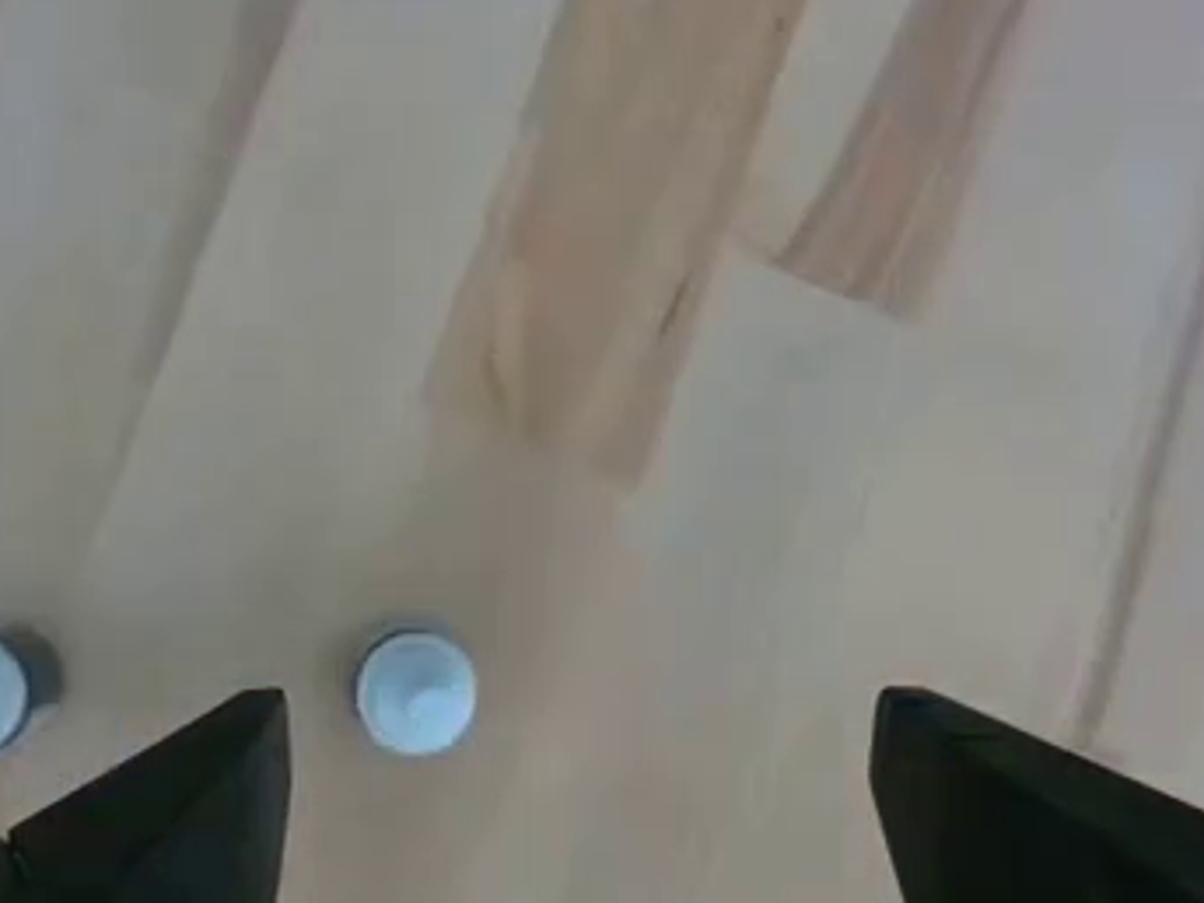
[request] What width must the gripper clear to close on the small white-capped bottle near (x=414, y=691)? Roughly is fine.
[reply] Approximately 2 cm
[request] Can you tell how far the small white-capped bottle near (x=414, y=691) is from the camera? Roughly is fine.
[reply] Approximately 16 cm
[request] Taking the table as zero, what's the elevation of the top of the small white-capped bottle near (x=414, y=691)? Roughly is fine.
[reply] Approximately 4 cm
